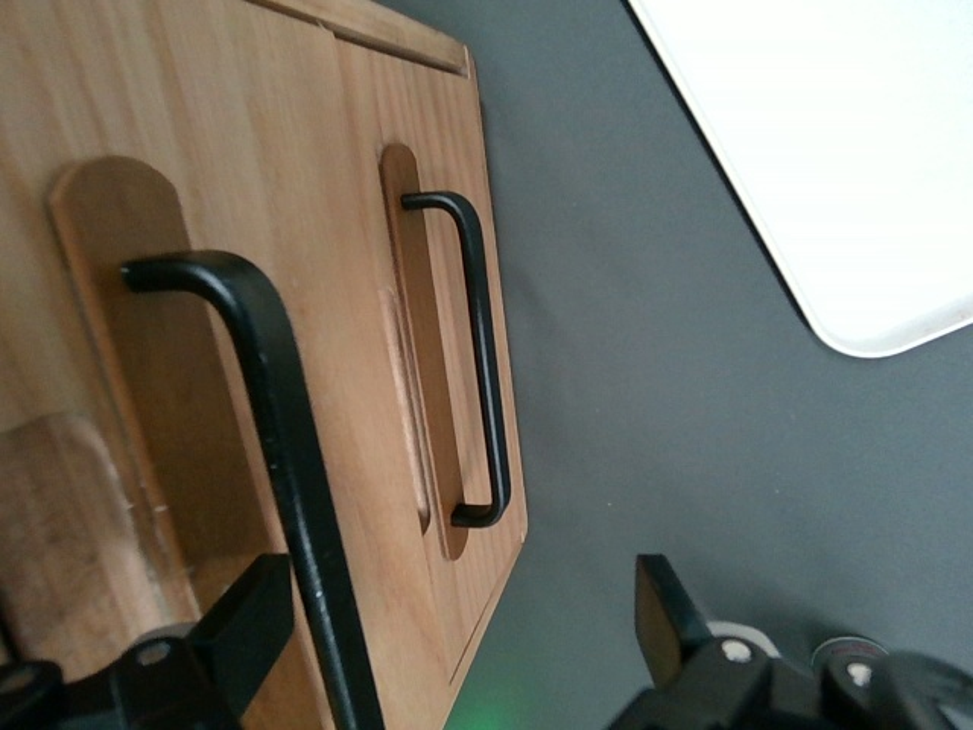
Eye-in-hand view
What is the fingertip distance to the handle located at [467, 516]? -> Approximately 6.1 inches.
